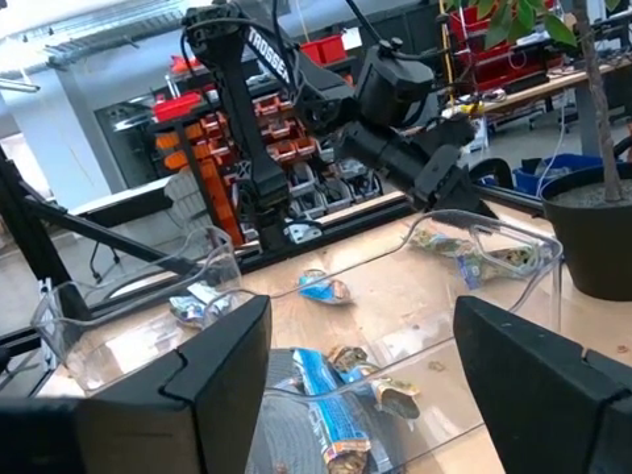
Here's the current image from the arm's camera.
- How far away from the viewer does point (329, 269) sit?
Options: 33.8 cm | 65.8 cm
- 65.8 cm
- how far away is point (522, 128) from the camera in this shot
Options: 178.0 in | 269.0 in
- 178.0 in
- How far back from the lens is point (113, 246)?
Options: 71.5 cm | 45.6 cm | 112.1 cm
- 71.5 cm
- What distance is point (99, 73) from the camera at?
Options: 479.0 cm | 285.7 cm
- 479.0 cm
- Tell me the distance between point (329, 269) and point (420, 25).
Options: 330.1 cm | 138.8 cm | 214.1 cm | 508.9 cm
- 508.9 cm
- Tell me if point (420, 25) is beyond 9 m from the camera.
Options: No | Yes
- No
